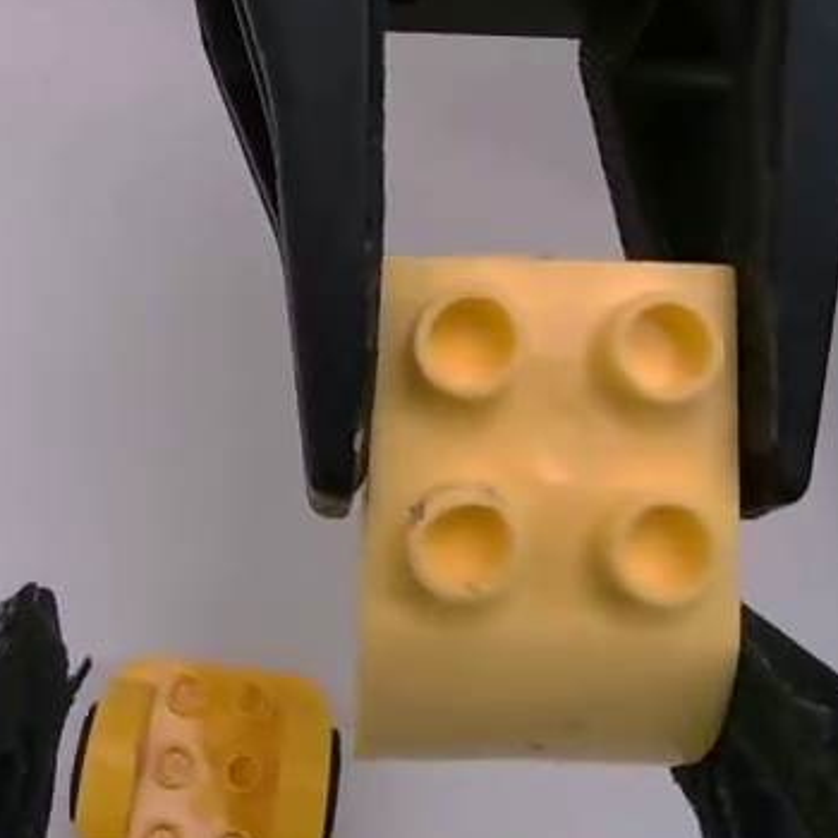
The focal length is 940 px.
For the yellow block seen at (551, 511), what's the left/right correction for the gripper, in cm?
right 1.6 cm
